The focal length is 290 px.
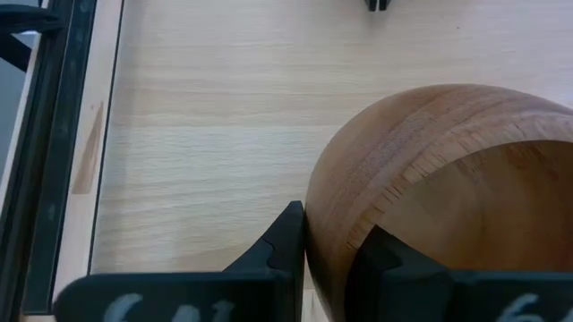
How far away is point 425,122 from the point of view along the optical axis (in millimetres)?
74

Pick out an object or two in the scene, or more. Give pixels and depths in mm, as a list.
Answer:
- wooden cup (448,187): 120 mm

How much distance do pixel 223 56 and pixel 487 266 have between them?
0.172 metres

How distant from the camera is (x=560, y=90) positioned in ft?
0.576

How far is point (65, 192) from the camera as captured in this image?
125 mm

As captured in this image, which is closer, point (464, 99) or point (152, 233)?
point (464, 99)

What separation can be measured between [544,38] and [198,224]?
239 mm

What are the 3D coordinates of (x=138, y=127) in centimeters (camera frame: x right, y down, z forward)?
(-8.4, -2.0, 16.1)

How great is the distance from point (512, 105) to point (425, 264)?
0.046m

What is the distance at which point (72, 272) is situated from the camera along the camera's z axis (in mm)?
129

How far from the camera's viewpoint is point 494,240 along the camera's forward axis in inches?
4.72

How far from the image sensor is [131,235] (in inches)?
5.85

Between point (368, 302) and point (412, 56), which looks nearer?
point (368, 302)

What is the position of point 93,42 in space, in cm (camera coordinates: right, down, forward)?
(-9.9, -6.1, 14.5)

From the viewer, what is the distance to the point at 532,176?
109 mm

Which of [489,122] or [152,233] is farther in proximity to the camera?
[152,233]

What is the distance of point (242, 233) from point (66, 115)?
0.099 m

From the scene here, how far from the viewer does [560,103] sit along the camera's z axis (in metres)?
0.174
